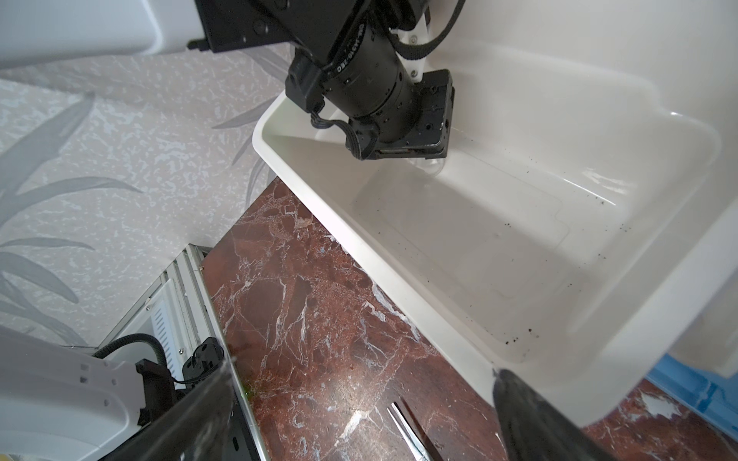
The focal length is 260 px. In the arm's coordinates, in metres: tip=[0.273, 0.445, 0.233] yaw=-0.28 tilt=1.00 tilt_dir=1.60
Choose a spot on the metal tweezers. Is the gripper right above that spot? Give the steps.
Metal tweezers: pixel (411, 440)
Going straight down, the gripper lands at: (447, 374)
Offset right in the image: about -0.044 m
Offset up in the image: about -0.056 m
Image right, in the arm's axes = (cos(yaw), sin(yaw)) = (cos(-0.28), sin(-0.28)) = (0.961, -0.276)
Image up, in the arm's axes = (-sin(yaw), cos(yaw)) = (0.276, 0.961)
Move = offset right * image right + offset up * image up = -0.044 * (0.961, -0.276) + (-0.056) * (0.276, 0.961) = (-0.058, -0.042) m
Goal = tip + move = (0.273, 0.445) + (-0.058, -0.042) = (0.215, 0.403) m
Length of the move = sqrt((-0.058)^2 + (-0.042)^2) = 0.072 m
Lined up (within 0.02 m)? 0.072 >= 0.02, so no
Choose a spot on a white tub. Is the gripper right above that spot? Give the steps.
White tub: pixel (552, 256)
Going straight down, the gripper lands at: (447, 374)
Offset right in the image: about 0.121 m
Offset up in the image: about 0.100 m
Image right, in the arm's axes = (cos(yaw), sin(yaw)) = (cos(-0.28), sin(-0.28)) = (0.961, -0.276)
Image up, in the arm's axes = (-sin(yaw), cos(yaw)) = (0.276, 0.961)
Move = offset right * image right + offset up * image up = 0.121 * (0.961, -0.276) + 0.100 * (0.276, 0.961) = (0.144, 0.063) m
Goal = tip + move = (0.273, 0.445) + (0.144, 0.063) = (0.417, 0.508) m
Length of the move = sqrt(0.144^2 + 0.063^2) = 0.157 m
Lined up (within 0.02 m)? 0.157 >= 0.02, so no
